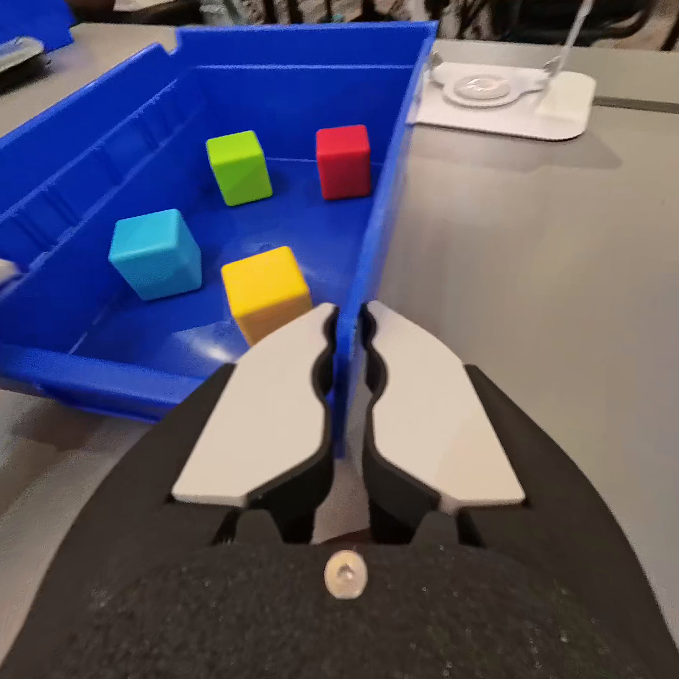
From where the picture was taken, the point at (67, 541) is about 2.3 inches away.
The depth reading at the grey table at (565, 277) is 9.0 inches.
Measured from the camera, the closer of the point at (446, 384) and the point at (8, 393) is the point at (446, 384).
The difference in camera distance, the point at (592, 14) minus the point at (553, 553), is 47.7 inches.
